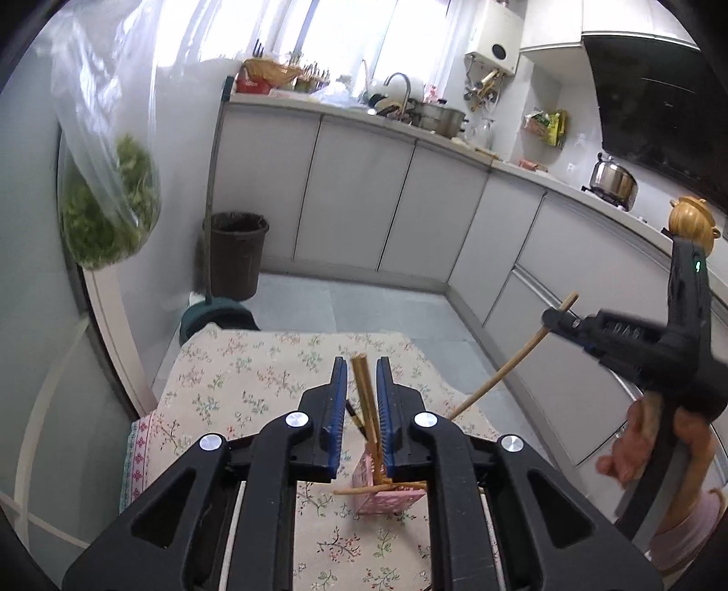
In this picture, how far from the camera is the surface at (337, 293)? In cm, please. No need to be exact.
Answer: I'd say 129 centimetres.
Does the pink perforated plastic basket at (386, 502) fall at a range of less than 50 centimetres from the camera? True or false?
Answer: true
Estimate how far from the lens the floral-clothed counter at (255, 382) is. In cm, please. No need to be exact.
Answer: Approximately 44 centimetres.
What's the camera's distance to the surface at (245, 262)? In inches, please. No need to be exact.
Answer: Depth: 37 inches.
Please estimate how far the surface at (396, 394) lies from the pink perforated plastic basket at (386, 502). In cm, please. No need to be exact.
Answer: Close to 27 centimetres.
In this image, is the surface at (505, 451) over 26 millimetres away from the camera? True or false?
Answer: true
